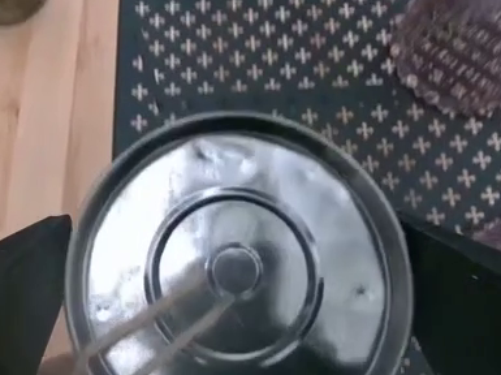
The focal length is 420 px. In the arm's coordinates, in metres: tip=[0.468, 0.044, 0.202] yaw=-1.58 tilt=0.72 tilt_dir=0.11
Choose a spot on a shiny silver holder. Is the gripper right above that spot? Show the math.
Shiny silver holder: pixel (234, 261)
Where the gripper would land: (229, 227)
Error right in the image ≈ 0.001 m
Error up in the image ≈ -0.009 m
Image right, in the arm's axes = (cos(yaw), sin(yaw)) = (cos(-1.58), sin(-1.58)) = (-0.009, -1.000)
Image up, in the arm's axes = (-sin(yaw), cos(yaw)) = (1.000, -0.009)
Move = error right × image right + error up × image up = 0.001 × (-0.009, -1.000) + (-0.009) × (1.000, -0.009) = (-0.009, -0.001) m
Goal = tip + move = (0.468, 0.044) + (-0.009, -0.001) = (0.459, 0.043) m
Distance to move = √((-0.009)² + (-0.001)²) = 0.009 m
Lined up (within 0.02 m)? 0.009 < 0.02, so yes
